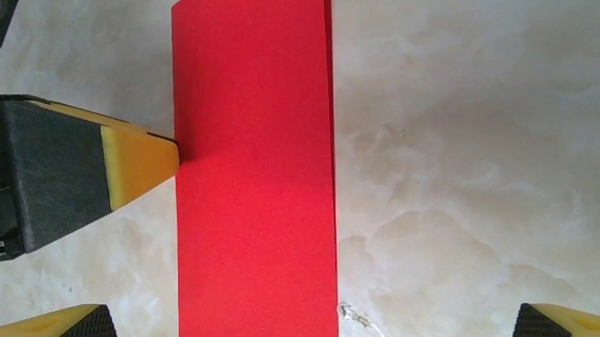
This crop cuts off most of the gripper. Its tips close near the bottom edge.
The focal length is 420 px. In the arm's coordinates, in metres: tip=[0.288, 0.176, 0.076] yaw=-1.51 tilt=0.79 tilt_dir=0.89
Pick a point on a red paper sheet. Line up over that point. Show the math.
Red paper sheet: pixel (253, 35)
Where the gripper would land: (426, 274)
Offset right in the picture ~ -0.081 m
Offset up in the picture ~ 0.103 m
Picture right, in the arm's axes = (cos(yaw), sin(yaw)) = (cos(-1.51), sin(-1.51)) = (0.061, -0.998)
Picture up, in the arm's axes = (-sin(yaw), cos(yaw)) = (0.998, 0.061)
Move = offset right * picture right + offset up * picture up = -0.081 * (0.061, -0.998) + 0.103 * (0.998, 0.061) = (0.098, 0.087) m
Goal = tip + move = (0.288, 0.176) + (0.098, 0.087) = (0.386, 0.263) m
Distance to move = sqrt(0.098**2 + 0.087**2) = 0.131 m
Lined up before the move (within 0.02 m)? 0.131 >= 0.02, so no
